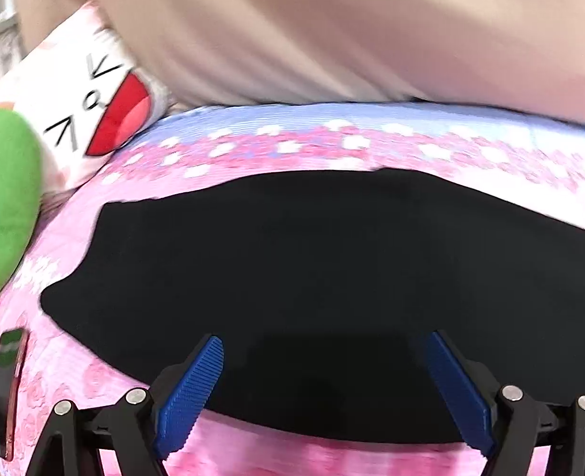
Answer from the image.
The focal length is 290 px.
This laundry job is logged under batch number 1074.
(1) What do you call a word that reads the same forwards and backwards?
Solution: A palindrome
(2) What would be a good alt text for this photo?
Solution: A robot gripper reaches toward a black piece of clothing on a pink flowered sheet.
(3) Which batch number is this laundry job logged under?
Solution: It is logged under batch number 1074.
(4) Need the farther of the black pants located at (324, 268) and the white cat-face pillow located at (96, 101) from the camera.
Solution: The white cat-face pillow
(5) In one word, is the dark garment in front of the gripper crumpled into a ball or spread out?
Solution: Spread
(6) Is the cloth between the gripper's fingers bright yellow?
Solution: No, it's black.
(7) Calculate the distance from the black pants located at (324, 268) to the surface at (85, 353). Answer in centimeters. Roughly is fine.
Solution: 22 centimeters
